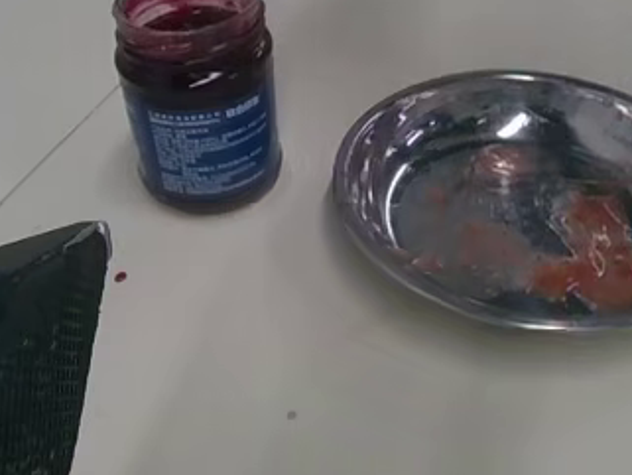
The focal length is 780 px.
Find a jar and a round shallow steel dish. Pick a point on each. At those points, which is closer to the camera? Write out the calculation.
Jar: at (193, 38), depth ≈ 26.1 cm
Round shallow steel dish: at (461, 176), depth ≈ 30.9 cm
Depths: 26.1 < 30.9
Closer to the camera: jar
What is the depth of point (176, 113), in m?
0.28
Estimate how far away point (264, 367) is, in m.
0.25
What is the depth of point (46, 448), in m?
0.08
